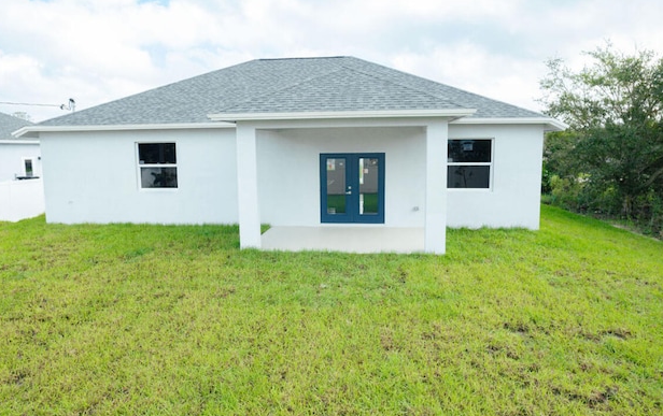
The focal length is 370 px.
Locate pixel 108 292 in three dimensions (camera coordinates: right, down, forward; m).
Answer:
(-3.50, 1.33, 5.74)

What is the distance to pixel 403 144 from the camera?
34.6 feet

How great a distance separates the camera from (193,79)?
13.8m

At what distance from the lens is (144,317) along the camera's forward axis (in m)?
4.88

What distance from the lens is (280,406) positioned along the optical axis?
3163 millimetres

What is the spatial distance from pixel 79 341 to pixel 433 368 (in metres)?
4.01

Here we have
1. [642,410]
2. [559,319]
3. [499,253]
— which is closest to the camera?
[642,410]

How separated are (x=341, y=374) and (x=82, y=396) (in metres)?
2.37

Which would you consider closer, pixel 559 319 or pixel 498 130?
pixel 559 319

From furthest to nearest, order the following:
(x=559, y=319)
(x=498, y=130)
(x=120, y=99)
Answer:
(x=120, y=99), (x=498, y=130), (x=559, y=319)

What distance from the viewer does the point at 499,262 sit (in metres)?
7.19

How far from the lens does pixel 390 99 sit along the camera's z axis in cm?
742

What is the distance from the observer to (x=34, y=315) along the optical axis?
16.2ft

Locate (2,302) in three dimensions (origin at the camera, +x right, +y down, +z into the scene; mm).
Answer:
(-4873, 1402, 5416)

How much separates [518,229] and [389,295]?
6067mm

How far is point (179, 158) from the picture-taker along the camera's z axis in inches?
427

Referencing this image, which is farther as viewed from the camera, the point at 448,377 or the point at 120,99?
the point at 120,99

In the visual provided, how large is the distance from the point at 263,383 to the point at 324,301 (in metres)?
2.00

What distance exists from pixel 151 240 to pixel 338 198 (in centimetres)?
518

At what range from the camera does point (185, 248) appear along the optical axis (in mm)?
8285

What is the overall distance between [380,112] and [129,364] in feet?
18.6

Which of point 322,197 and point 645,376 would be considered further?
point 322,197

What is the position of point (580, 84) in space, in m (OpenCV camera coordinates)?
(10.34, -5.14, 15.23)
